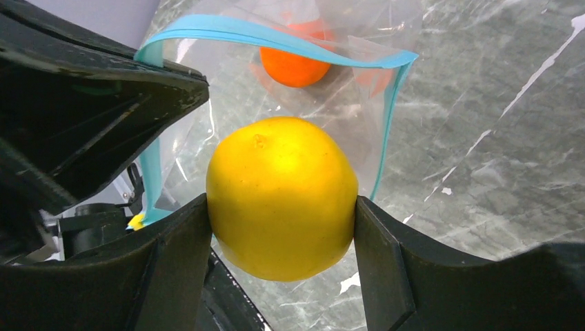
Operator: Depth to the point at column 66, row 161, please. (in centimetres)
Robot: Approx. 11.0cm
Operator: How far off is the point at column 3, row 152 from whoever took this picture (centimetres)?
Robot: Approx. 8.9cm
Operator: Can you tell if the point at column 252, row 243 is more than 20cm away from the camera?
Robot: Nope
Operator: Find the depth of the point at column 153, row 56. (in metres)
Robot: Approx. 0.126m
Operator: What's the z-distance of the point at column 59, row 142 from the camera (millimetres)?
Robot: Approx. 110mm
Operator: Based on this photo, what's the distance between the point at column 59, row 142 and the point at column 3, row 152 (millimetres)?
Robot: Approx. 22mm
